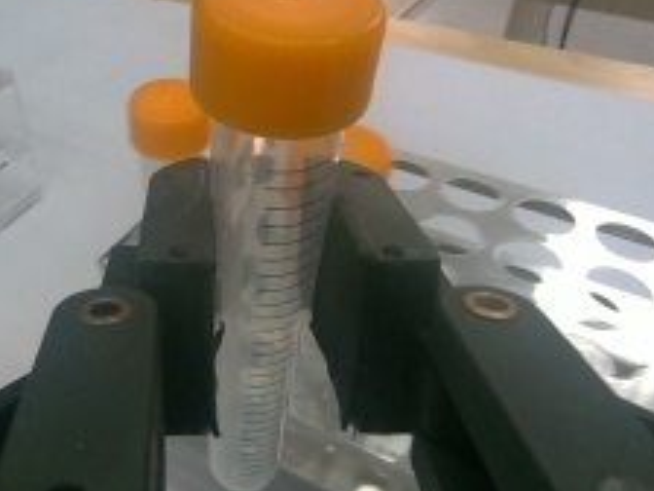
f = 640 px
**Question:** Tell me the distance from the camera to the spot at pixel (410, 176).
**Answer:** Approx. 22.8 cm

**Question:** Tell me the distance from the camera to the spot at pixel (337, 325).
**Answer:** Approx. 8.8 cm

**Question:** Tell me the distance from the camera to the spot at pixel (562, 317).
**Answer:** Approx. 17.9 cm

**Question:** Tell me the distance from the camera to the spot at pixel (369, 165).
**Answer:** Approx. 13.3 cm

**Question:** Tell me the distance from the camera to the spot at pixel (319, 425).
**Answer:** Approx. 19.0 cm

**Question:** Tell me the distance from the camera to the spot at pixel (591, 124).
**Answer:** Approx. 40.4 cm

**Question:** I'd like the distance from the camera to the spot at pixel (97, 244).
**Answer:** Approx. 29.0 cm

**Question:** Say how far the spot at pixel (319, 425) is from the spot at pixel (97, 244).
**Answer:** Approx. 15.6 cm

